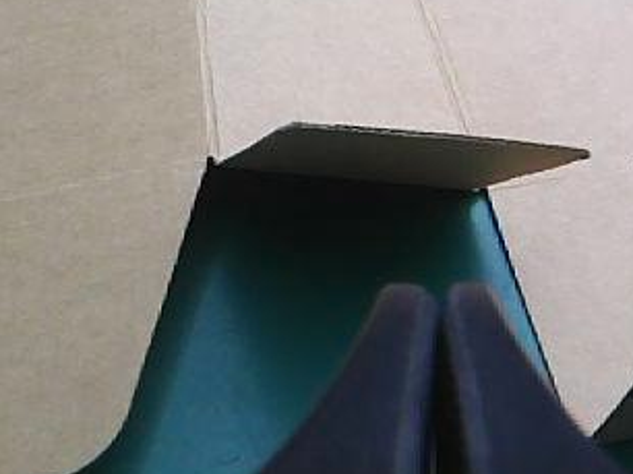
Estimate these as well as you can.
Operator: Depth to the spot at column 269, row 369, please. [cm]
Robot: The spot at column 269, row 369 sits about 30.4 cm away.
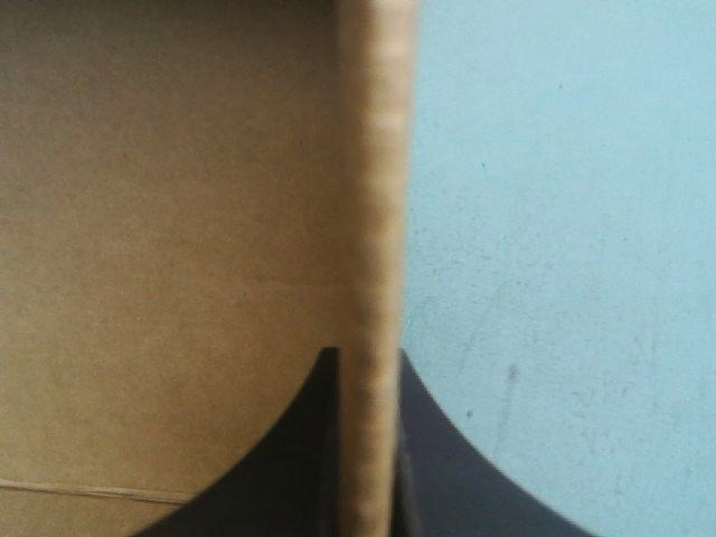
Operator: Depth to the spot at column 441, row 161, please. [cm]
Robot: The spot at column 441, row 161 sits about 40.1 cm away.
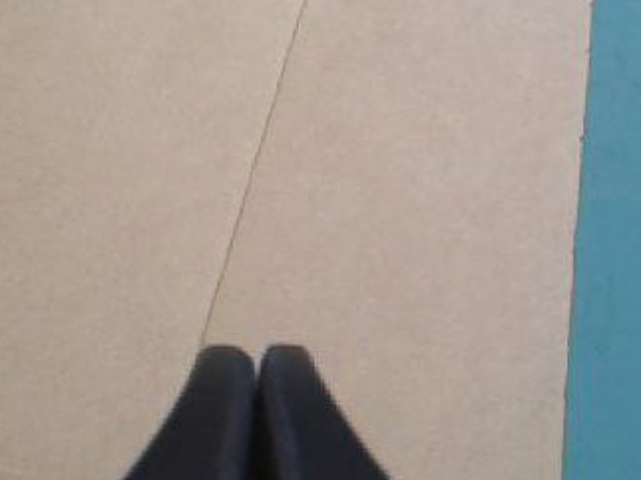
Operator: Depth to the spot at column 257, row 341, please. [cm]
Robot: The spot at column 257, row 341 sits about 27.5 cm away.
